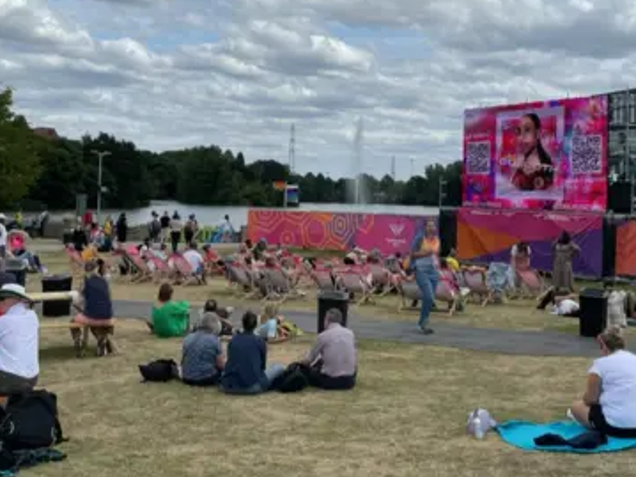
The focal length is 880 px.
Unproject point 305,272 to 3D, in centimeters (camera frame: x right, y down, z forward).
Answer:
(-31, 85, 2211)

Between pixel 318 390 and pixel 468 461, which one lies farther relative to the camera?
pixel 318 390

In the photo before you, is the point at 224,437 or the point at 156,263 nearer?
the point at 224,437

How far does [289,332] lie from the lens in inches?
583

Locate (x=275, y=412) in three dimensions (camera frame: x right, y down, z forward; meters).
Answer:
(-0.45, 1.84, 9.27)

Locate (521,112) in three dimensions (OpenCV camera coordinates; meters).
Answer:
(6.69, -4.13, 28.54)

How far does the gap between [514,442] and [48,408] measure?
4153mm

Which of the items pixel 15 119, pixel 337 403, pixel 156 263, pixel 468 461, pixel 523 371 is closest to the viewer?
pixel 468 461

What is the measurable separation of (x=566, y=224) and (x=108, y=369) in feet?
59.0

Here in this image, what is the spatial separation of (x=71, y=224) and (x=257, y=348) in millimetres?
39772

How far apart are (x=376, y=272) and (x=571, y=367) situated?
9.22 m

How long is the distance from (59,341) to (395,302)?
27.8 feet

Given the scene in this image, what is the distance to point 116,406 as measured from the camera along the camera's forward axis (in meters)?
9.51

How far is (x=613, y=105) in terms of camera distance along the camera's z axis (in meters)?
33.6

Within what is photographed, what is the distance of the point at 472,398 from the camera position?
32.7 feet

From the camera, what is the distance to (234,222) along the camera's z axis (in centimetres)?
5970

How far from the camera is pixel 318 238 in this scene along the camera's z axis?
38.8m

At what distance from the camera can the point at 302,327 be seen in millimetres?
16215

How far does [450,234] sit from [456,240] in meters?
0.30

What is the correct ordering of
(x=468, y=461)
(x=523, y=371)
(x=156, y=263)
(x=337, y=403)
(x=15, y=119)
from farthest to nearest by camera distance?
1. (x=15, y=119)
2. (x=156, y=263)
3. (x=523, y=371)
4. (x=337, y=403)
5. (x=468, y=461)

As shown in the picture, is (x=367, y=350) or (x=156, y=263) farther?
(x=156, y=263)

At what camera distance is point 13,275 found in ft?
48.4

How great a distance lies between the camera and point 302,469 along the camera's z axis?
7220mm
